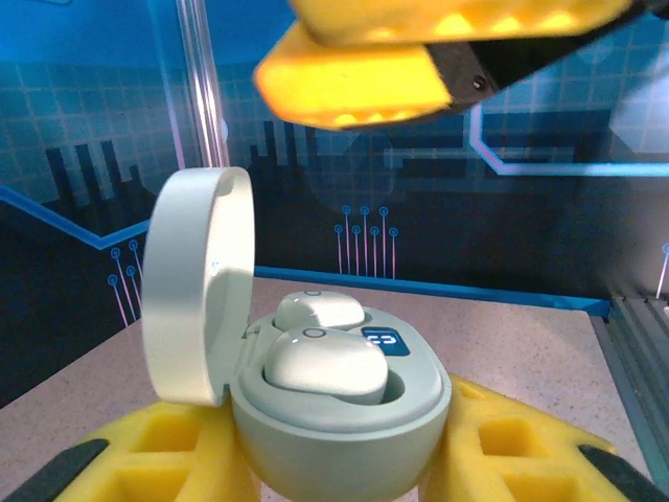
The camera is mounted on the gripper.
Q: distance camera the point at [468, 123]
A: approx. 0.649 m
Q: Judging from the image, how far is the pale green case at pixel [345, 439] from the point at [51, 369]?
A: approx. 0.658 m
Q: Estimate the distance from the camera to the pale green case at pixel [345, 439].
A: approx. 0.055 m
Q: Say which is nearer to the lens: the point at [51, 369] or the point at [456, 173].
A: the point at [51, 369]
Q: Measure the straight-line distance from the point at [468, 123] to the point at [404, 296].
A: approx. 0.303 m
Q: Let me know the depth of the point at [404, 296].
A: approx. 0.706 m
Q: What's the length of the vector from the point at [123, 310] to the point at [90, 150]?
A: approx. 0.258 m
Q: From this vantage point, how far off is the point at [100, 293]?
A: approx. 0.626 m
